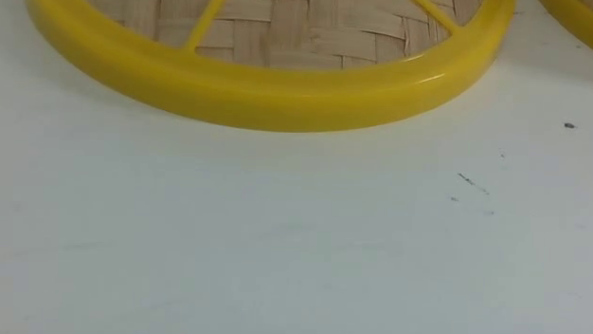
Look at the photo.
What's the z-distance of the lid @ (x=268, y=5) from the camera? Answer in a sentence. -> That's 34.8 cm.
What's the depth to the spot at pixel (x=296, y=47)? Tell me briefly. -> Looks like 33.6 cm.
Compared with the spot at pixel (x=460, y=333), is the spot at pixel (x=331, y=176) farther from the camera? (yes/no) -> yes
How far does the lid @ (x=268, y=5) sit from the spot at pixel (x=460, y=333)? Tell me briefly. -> Just about 15.7 cm.
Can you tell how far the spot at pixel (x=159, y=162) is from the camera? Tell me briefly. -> 30.9 cm or so.
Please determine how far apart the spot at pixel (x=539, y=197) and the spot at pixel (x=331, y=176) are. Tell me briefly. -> Just about 7.8 cm.
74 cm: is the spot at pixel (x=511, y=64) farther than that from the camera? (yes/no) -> no
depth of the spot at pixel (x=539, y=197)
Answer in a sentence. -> The depth is 31.5 cm.
